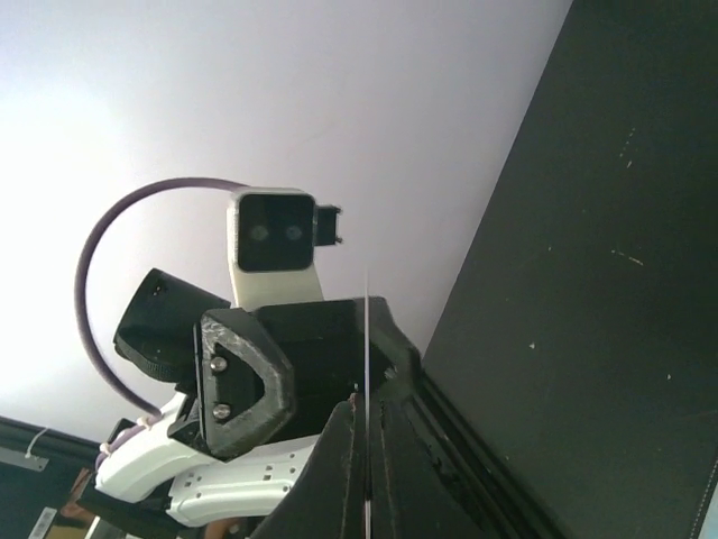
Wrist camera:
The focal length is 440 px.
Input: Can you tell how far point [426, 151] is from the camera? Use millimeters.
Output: Roughly 732 millimeters from the viewpoint.
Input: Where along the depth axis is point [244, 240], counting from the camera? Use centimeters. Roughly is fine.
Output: Estimated at 22 centimeters.
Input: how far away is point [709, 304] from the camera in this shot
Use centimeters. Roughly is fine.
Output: Point [709, 304] sits about 29 centimeters away.
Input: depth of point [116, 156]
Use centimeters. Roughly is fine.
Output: Looks like 67 centimeters.
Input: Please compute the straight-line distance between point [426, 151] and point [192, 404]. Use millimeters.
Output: It's about 546 millimeters.
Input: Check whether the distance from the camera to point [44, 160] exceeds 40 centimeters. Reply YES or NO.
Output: YES
